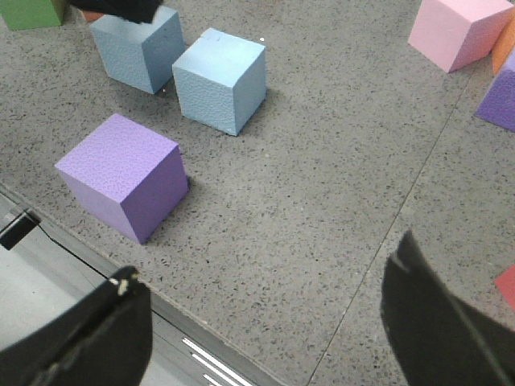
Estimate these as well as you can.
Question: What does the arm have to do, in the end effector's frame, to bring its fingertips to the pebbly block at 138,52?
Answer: left by 11 cm, up by 6 cm, forward by 28 cm

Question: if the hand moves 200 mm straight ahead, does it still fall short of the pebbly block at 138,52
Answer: yes

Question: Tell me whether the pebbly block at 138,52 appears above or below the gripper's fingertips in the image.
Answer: above

